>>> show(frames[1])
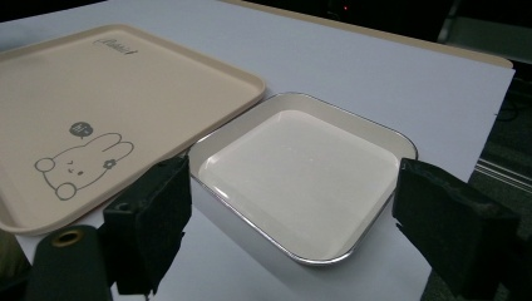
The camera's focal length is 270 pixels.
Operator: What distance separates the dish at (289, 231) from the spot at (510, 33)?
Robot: 1519mm.
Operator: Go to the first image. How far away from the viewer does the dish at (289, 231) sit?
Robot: 193mm.
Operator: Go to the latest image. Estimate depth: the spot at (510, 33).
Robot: 1161mm.
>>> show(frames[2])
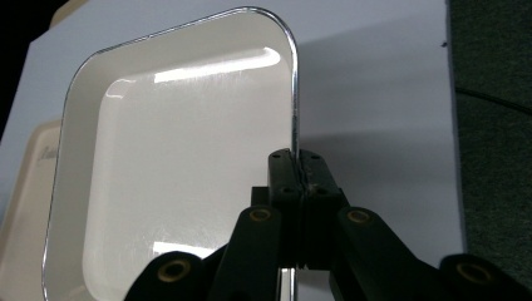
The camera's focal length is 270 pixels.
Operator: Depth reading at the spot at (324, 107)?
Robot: 177mm.
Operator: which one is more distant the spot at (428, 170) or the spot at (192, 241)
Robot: The spot at (192, 241).
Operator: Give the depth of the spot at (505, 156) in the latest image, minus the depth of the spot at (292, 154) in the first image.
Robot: 374mm.
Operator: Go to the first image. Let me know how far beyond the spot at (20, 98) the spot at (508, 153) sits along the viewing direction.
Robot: 826mm.
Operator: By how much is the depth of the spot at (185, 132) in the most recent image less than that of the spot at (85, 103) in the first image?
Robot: 119mm.
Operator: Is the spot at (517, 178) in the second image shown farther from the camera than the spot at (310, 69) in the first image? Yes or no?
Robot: Yes.
